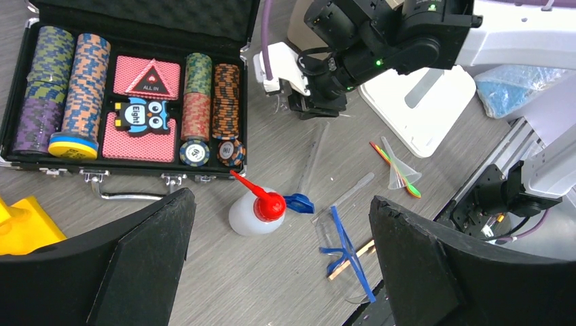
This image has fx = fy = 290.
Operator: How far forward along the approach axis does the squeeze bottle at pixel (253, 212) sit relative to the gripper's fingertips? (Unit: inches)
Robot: 3.8 in
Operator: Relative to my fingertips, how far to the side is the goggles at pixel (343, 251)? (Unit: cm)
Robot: 9.0 cm right
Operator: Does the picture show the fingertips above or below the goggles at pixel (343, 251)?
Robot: above
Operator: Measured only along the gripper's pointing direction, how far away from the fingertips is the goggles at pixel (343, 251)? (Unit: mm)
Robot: 107 mm
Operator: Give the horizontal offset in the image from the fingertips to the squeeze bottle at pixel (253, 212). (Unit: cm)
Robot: 3.8 cm left
